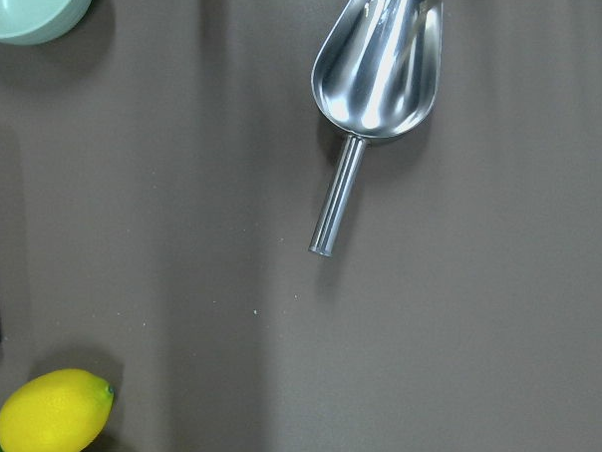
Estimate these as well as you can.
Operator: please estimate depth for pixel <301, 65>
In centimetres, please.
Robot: 40.9 centimetres.
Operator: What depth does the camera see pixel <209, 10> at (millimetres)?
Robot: 415 millimetres.
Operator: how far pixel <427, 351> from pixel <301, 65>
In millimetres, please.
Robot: 272 millimetres.
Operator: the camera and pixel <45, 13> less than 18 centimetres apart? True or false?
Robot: False.
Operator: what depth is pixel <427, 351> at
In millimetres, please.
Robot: 394 millimetres.
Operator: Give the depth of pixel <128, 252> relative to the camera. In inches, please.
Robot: 16.1 inches.
